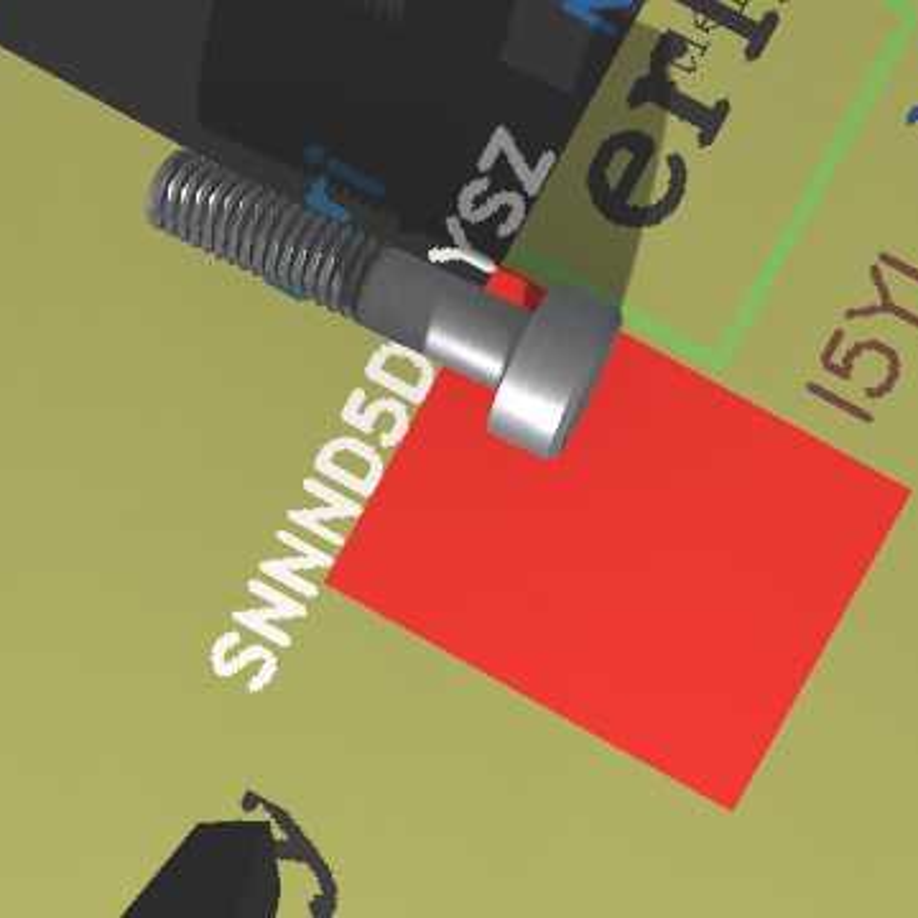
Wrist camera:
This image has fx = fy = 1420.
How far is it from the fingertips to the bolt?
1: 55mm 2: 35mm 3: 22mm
1
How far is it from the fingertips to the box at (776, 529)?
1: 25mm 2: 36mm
2
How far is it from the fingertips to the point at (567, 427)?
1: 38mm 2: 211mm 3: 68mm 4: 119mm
1
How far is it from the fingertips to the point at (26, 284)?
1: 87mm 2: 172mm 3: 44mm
1
